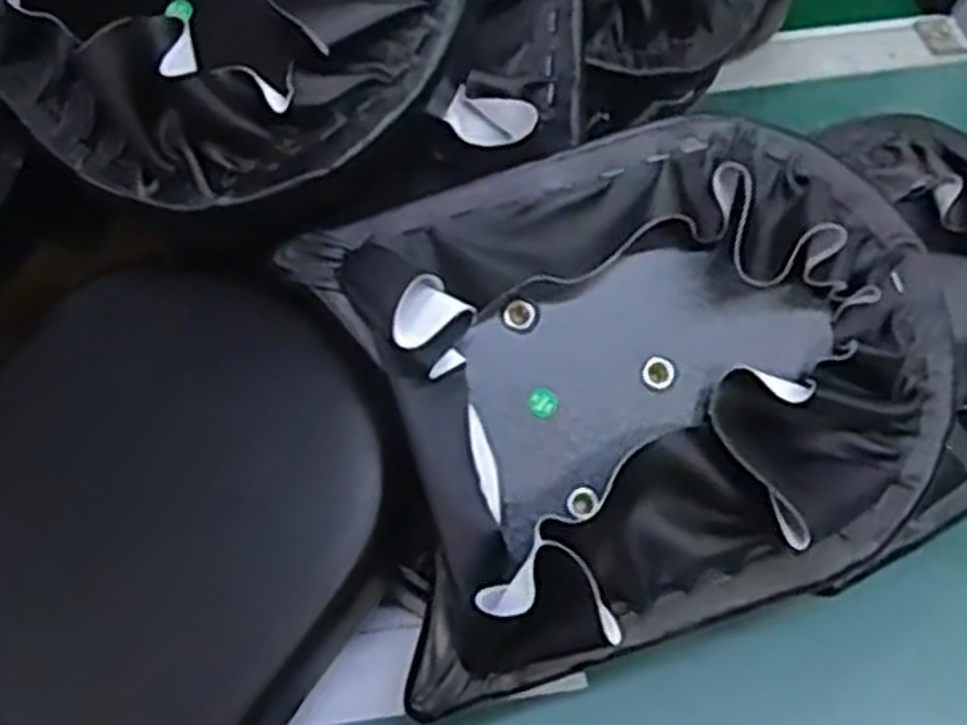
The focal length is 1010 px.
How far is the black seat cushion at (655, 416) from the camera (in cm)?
34.3
